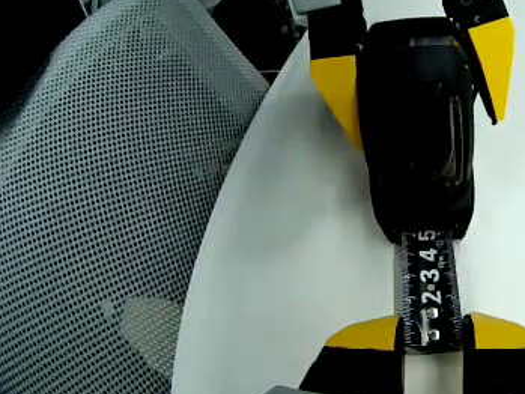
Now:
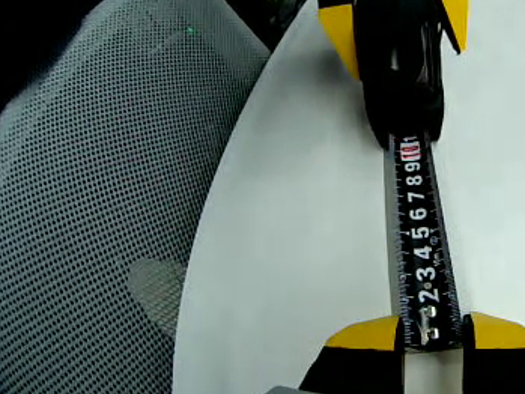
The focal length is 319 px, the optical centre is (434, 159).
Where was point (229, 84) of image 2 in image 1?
[224, 117]
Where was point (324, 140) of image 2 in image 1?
[325, 215]
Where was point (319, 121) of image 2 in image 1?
[320, 187]
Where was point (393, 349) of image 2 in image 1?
on the gripper
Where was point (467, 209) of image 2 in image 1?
hidden
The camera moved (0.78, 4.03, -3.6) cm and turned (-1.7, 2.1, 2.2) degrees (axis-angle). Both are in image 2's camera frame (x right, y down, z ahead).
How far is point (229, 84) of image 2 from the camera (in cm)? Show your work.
Match in image 1: (224, 117)
Lens distortion: too large to triangulate
Estimated depth ≈ 25.6 cm
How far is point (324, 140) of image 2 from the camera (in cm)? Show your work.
Match in image 1: (325, 215)
Lens distortion: too large to triangulate
Estimated depth ≈ 19.8 cm
